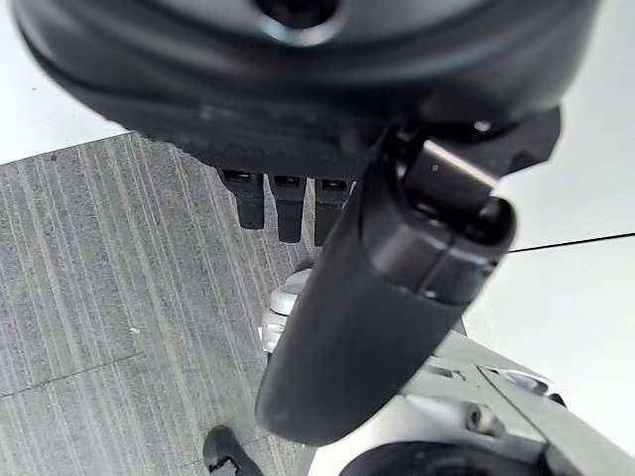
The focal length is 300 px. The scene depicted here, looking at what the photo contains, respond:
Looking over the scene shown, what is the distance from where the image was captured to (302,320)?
0.073 m

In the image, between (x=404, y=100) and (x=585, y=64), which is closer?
(x=404, y=100)

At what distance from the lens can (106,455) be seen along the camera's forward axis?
602 mm

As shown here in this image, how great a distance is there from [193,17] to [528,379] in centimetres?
15.1

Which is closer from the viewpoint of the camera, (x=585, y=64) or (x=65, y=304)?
(x=585, y=64)

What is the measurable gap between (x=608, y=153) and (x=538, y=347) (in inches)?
12.80

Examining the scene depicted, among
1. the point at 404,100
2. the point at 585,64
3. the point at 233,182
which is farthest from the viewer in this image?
the point at 585,64

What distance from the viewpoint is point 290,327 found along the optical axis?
7.9 cm

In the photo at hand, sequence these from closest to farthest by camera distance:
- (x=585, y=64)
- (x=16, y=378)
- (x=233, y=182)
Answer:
(x=233, y=182)
(x=585, y=64)
(x=16, y=378)

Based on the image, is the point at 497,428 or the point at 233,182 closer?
the point at 497,428

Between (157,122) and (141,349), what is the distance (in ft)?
2.311

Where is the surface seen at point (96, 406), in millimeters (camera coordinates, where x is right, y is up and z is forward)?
(-471, -314, 607)

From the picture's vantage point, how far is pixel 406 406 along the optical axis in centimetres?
8.3

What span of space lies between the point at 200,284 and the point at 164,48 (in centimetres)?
64.5

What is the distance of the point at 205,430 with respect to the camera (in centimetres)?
62.3

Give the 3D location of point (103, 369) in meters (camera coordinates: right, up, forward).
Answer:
(-0.460, -0.242, 0.613)

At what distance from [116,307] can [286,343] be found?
2.277 ft

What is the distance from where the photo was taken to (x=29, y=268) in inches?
23.99

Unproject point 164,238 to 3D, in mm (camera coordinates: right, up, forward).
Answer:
(-344, 23, 624)

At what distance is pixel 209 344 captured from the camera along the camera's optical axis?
63.2cm

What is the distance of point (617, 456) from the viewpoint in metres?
0.078

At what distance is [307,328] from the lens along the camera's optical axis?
0.234ft

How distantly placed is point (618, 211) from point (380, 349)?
36.5cm
